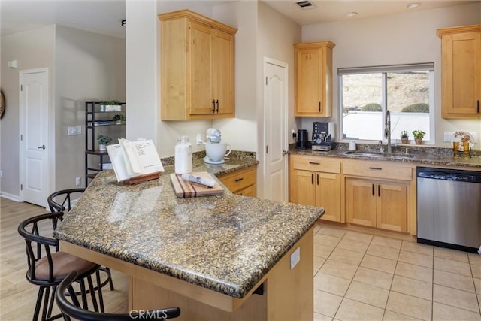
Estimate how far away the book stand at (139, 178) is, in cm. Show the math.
Edge pixels: (124, 183), (160, 174)
Real size ≈ 25.6 cm
Size in pixels = √((160 - 124)² + (183 - 174)²) = 37 px
Focal length ≈ 330 px
Depth = focal length × real size / size in pixels = 330 × 25.6 / 37 = 228.3 cm
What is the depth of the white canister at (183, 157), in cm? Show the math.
Edge pixels: (183, 135), (183, 174)
Real size ≈ 28.5 cm
Size in pixels = 174 - 135 = 39 px
Depth = focal length × real size / size in pixels = 330 × 28.5 / 39 = 241.2 cm
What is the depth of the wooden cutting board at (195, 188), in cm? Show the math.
Edge pixels: (172, 186), (220, 184)
Real size ≈ 28.1 cm
Size in pixels = √((220 - 172)² + (186 - 184)²) = 48 px
Depth = focal length × real size / size in pixels = 330 × 28.1 / 48 = 193.2 cm
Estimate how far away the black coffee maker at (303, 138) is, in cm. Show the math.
Edge pixels: (303, 129), (303, 148)
Real size ≈ 26.8 cm
Size in pixels = 148 - 129 = 19 px
Depth = focal length × real size / size in pixels = 330 × 26.8 / 19 = 465.5 cm
